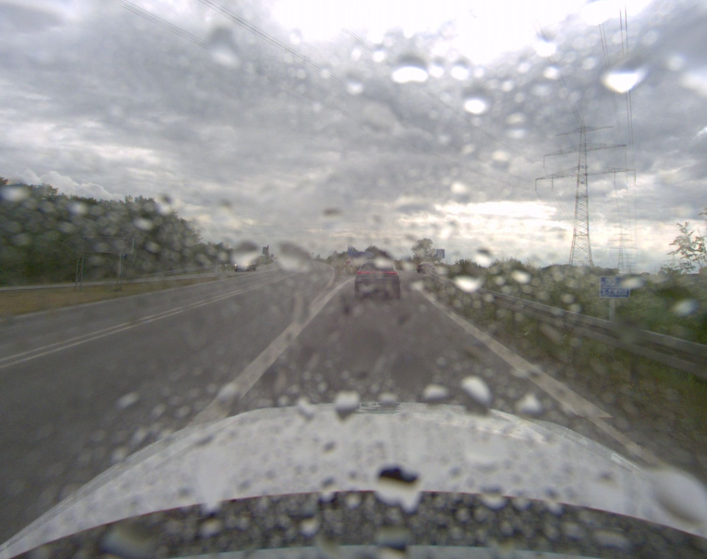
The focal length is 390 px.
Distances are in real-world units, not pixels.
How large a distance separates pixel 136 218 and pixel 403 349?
50608 mm

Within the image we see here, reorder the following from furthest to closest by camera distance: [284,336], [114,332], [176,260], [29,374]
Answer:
[176,260]
[114,332]
[284,336]
[29,374]

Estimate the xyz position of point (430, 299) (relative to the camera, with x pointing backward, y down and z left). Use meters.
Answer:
(-14.42, 0.73, -2.90)

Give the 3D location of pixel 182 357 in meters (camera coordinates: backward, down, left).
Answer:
(-6.01, 1.15, 2.59)

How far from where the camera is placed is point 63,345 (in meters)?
7.29

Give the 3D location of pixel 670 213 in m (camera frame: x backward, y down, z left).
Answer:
(-5.80, -1.01, -4.92)

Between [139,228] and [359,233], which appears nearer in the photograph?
[359,233]

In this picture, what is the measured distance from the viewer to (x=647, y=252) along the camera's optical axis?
5.94 m

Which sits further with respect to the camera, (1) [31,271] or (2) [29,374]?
(1) [31,271]

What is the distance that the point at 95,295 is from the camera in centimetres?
1724

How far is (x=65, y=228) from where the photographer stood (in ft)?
138

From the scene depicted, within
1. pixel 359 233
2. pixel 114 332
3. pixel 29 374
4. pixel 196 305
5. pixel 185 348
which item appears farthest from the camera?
pixel 359 233

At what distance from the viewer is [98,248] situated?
19.7 meters

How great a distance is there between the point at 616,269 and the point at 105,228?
51.2 m

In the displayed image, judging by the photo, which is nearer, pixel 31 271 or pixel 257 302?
pixel 257 302

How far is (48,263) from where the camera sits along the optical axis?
1592 inches

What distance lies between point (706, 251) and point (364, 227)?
1255 inches

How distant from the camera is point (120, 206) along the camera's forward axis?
47595mm

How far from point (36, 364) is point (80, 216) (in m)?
47.2

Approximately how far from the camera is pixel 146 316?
10.9 m

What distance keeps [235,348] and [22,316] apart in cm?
853

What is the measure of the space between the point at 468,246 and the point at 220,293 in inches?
978

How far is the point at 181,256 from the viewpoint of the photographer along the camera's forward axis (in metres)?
58.2
